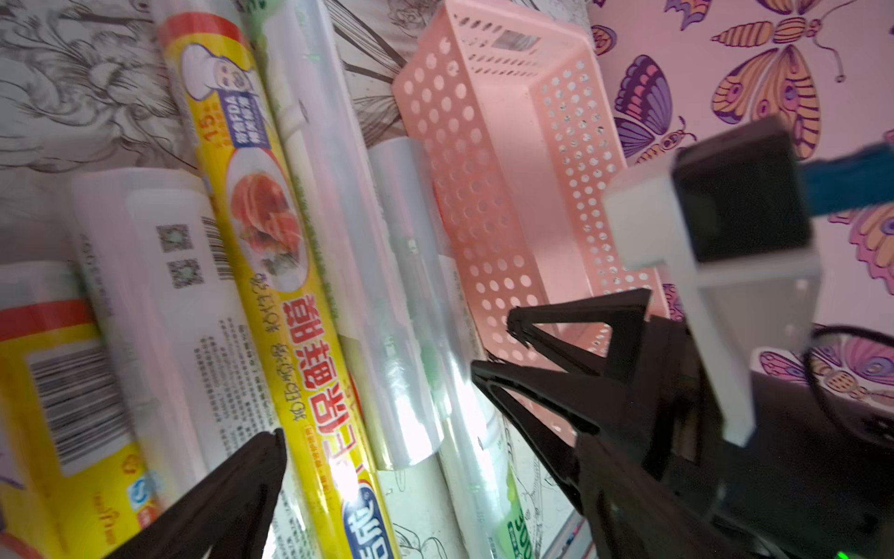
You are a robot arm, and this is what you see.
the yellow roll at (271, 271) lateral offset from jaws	left by 7.6 centimeters
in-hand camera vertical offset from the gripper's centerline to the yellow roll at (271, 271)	up by 2.2 centimeters
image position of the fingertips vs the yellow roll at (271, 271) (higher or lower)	lower
